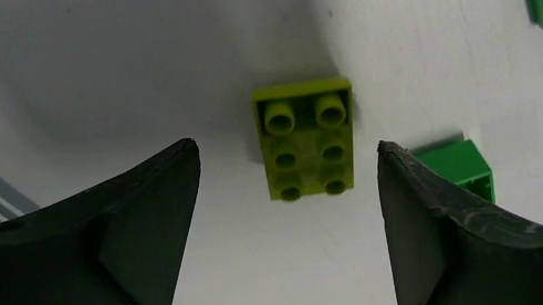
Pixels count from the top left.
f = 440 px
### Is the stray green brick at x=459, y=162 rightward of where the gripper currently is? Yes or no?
Yes.

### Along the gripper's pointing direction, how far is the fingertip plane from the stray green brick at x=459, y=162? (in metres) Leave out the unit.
0.006

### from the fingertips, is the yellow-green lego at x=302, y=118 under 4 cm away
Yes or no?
Yes.

